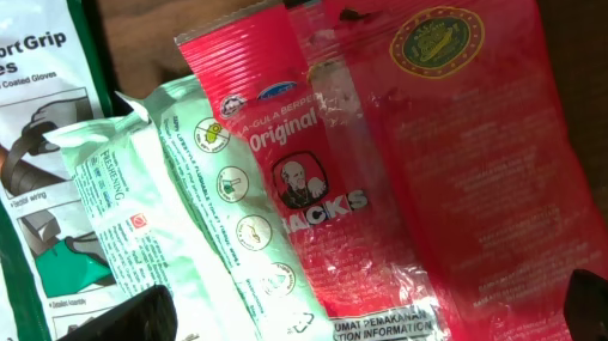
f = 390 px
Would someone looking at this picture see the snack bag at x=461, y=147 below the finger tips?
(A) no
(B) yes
(A) no
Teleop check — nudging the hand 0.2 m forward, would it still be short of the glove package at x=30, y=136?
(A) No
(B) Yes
(A) No
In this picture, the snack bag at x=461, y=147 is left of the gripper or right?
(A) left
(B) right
(B) right
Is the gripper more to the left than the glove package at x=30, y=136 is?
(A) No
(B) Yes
(A) No
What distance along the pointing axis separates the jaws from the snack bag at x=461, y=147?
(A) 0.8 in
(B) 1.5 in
(B) 1.5 in
